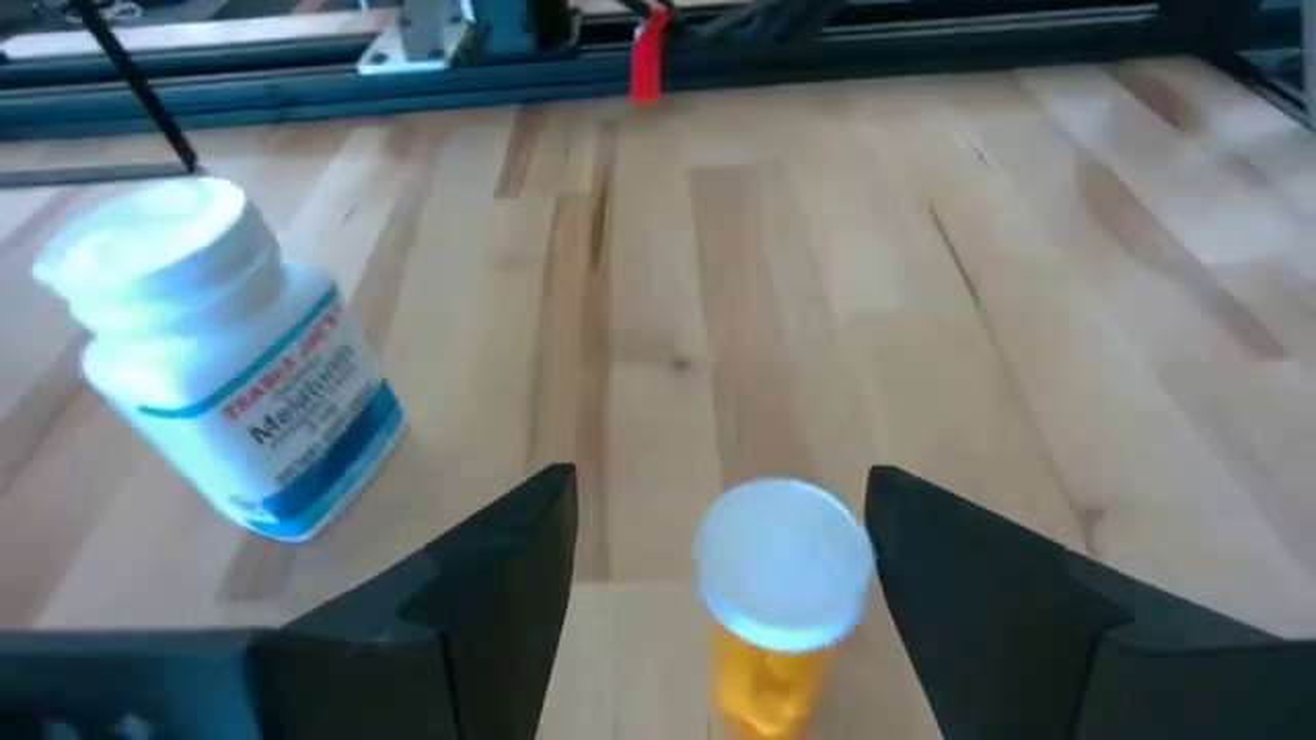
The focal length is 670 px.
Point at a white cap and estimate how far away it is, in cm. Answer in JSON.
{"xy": [778, 599], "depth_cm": 9.4}
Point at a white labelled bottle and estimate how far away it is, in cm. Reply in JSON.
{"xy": [216, 350], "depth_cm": 13.8}
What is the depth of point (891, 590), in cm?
9.6
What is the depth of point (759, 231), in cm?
26.2
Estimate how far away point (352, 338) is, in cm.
17.1
